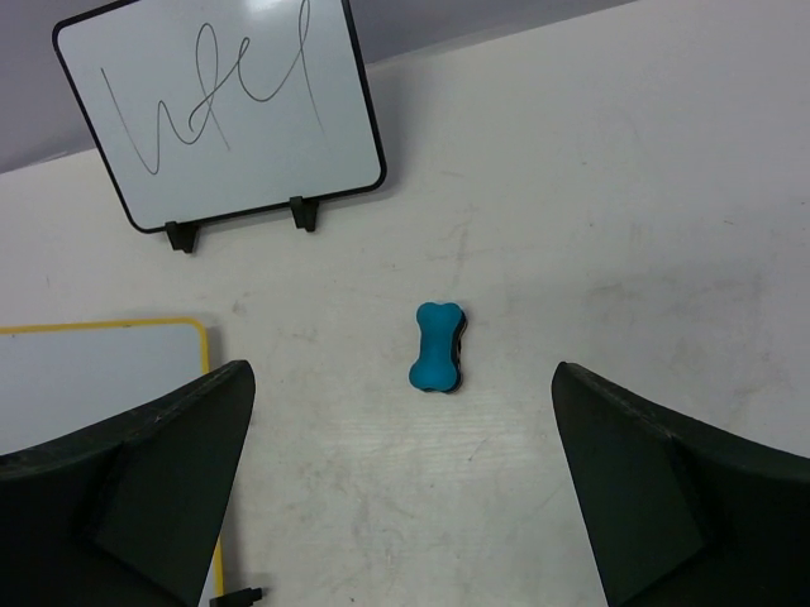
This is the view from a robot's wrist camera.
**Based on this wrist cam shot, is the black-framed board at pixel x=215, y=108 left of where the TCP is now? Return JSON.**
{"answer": true}

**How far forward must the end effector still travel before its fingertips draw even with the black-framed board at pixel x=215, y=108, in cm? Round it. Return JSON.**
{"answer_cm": 36}

